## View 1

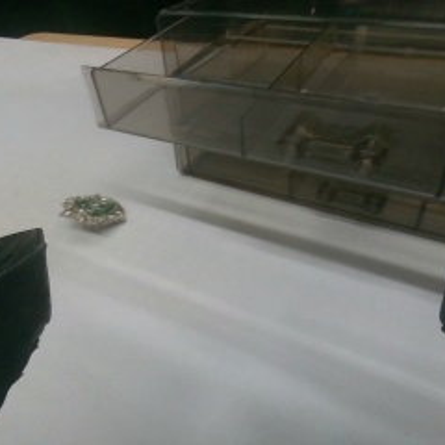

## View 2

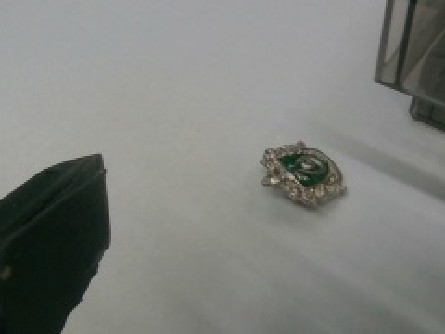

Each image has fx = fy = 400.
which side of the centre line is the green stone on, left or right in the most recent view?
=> right
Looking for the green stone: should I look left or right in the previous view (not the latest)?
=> left
